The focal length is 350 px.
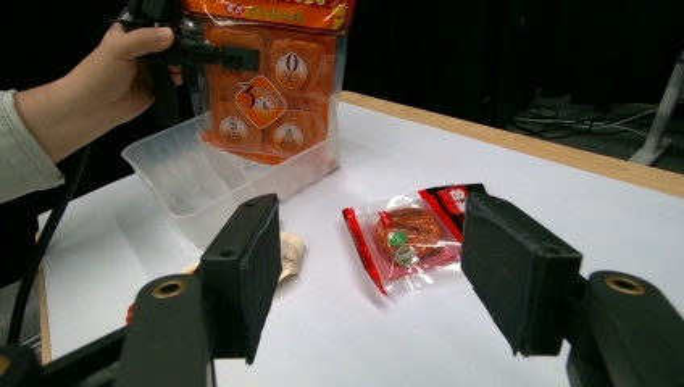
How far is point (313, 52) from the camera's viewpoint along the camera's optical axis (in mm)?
372

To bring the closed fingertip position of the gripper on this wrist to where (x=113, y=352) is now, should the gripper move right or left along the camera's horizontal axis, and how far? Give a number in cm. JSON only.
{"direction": "left", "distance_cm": 5.0}

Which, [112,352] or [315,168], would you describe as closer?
[112,352]

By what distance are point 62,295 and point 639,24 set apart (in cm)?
221.3

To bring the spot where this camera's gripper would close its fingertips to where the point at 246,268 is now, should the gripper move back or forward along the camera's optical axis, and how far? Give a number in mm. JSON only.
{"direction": "back", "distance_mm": 40}

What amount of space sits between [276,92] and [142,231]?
0.773 feet

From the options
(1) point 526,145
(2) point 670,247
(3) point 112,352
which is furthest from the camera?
(1) point 526,145

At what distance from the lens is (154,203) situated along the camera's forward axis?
1.551 feet

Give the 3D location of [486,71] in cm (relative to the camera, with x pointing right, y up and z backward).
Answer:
(65.7, 55.6, -157.2)

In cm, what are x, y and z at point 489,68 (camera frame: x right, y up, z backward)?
(66.8, 56.7, -156.3)

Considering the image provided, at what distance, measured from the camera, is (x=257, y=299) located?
0.079 m

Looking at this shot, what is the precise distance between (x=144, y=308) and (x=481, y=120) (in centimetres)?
182.6

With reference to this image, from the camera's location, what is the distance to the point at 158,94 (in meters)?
0.405

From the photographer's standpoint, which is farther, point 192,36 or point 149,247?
point 149,247

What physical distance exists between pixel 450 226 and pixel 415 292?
72 mm

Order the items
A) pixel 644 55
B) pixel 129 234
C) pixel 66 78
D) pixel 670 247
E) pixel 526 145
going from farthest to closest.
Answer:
1. pixel 644 55
2. pixel 526 145
3. pixel 129 234
4. pixel 66 78
5. pixel 670 247

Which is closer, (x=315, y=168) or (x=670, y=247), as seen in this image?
(x=670, y=247)

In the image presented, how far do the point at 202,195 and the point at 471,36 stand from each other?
143.8 centimetres

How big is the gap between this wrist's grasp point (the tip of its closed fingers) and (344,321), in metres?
0.189

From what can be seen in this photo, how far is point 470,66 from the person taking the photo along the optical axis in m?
1.568

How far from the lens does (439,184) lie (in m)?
0.403

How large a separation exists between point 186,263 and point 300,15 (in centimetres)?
28.2

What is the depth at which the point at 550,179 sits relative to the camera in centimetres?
37.7

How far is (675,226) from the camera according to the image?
297mm

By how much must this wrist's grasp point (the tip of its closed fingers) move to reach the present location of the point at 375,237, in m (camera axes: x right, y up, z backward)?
(0.023, -0.032, -0.215)

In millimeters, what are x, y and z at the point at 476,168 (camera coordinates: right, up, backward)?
(162, 31, -417)

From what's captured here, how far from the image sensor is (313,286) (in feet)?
1.024
